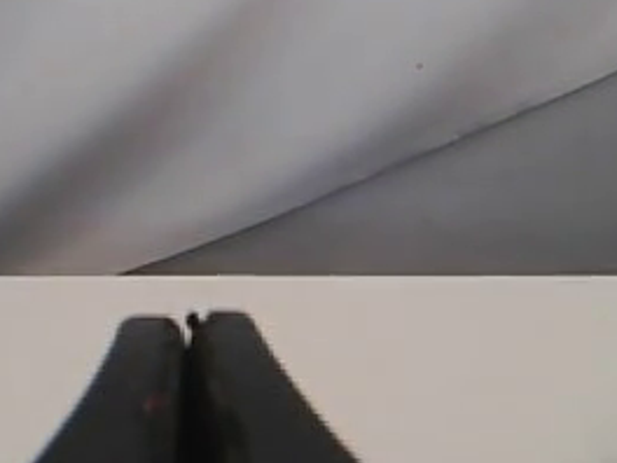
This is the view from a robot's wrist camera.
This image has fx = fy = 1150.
how far apart the spot at pixel (267,61) and the spot at pixel (576,190)
Answer in centimeters. No need to be exact. -> approx 29 centimeters
how far apart the spot at pixel (459,372) and the spot at pixel (111,26)
Answer in centimeters. No need to be exact. -> approx 43 centimeters
how far apart the spot at pixel (583,45) and the spot at pixel (178,391)
Answer in centimeters. No need to be exact. -> approx 92 centimeters
